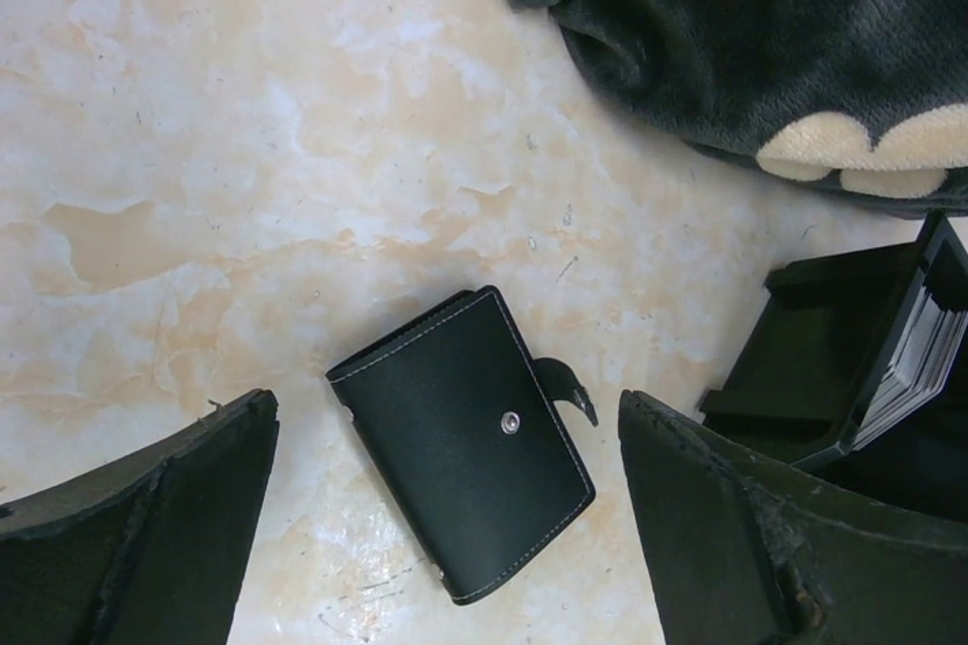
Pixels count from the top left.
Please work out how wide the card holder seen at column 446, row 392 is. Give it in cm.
Around 8.8 centimetres

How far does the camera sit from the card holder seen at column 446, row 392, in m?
Around 0.224 metres

